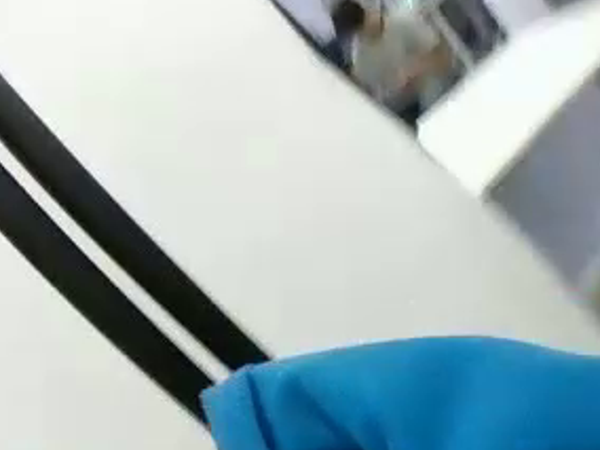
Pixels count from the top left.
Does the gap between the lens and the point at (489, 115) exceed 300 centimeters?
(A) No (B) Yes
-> (A) No
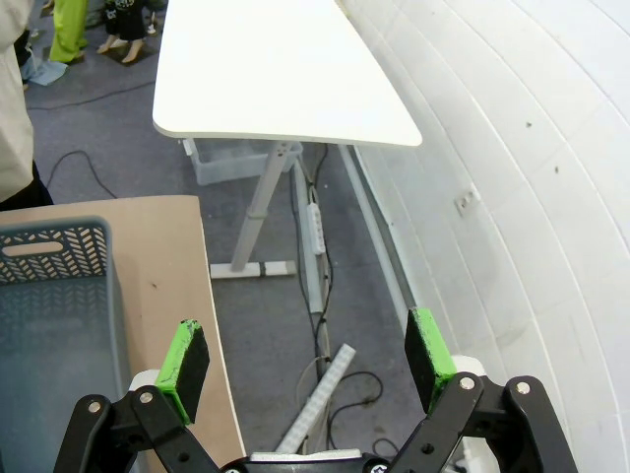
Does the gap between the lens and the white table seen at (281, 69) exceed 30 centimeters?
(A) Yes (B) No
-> (A) Yes
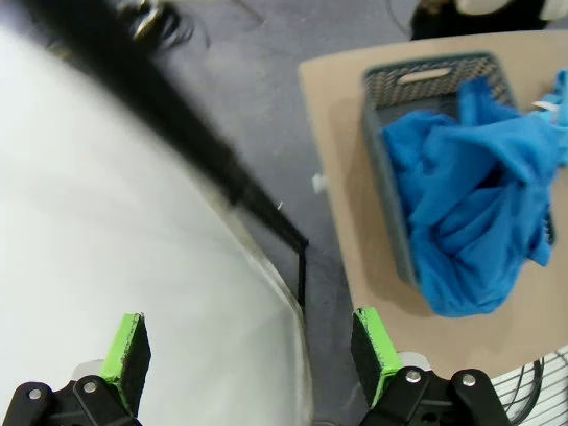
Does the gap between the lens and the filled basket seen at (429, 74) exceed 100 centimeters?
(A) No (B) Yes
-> (A) No
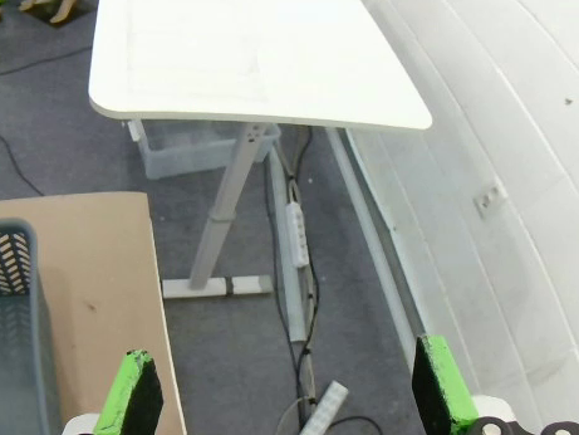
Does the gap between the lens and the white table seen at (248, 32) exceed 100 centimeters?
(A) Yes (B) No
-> (B) No
